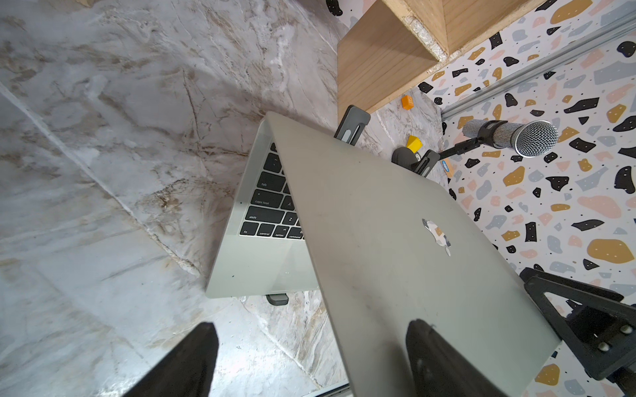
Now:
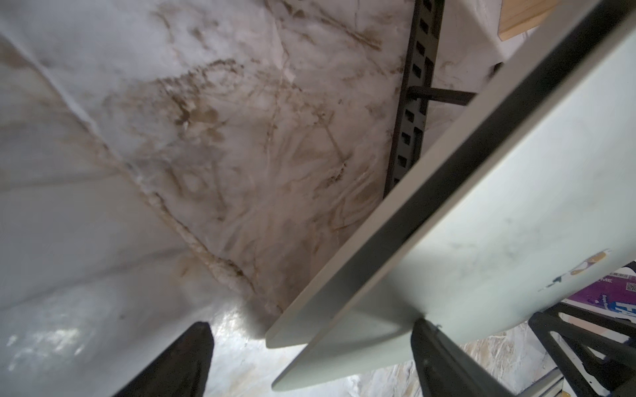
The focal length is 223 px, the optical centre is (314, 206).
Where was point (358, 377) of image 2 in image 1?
[267, 322]
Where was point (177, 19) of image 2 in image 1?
[160, 170]
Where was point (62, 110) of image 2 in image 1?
[122, 210]
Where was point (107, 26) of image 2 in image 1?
[136, 179]
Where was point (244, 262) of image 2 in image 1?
[194, 260]
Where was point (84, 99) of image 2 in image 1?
[129, 205]
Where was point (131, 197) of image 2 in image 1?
[145, 237]
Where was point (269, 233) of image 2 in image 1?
[205, 247]
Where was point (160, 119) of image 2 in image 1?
[155, 207]
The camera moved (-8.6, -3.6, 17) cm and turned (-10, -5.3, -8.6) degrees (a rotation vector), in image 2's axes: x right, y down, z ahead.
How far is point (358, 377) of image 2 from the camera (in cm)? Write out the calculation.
In image 1: (267, 322)
Lens distortion: small, but non-square pixels can throw off triangulation
Estimated depth ≈ 16.8 cm
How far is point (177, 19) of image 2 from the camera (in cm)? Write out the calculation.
In image 1: (160, 170)
Lens distortion: small, but non-square pixels can throw off triangulation
Estimated depth ≈ 9.6 cm
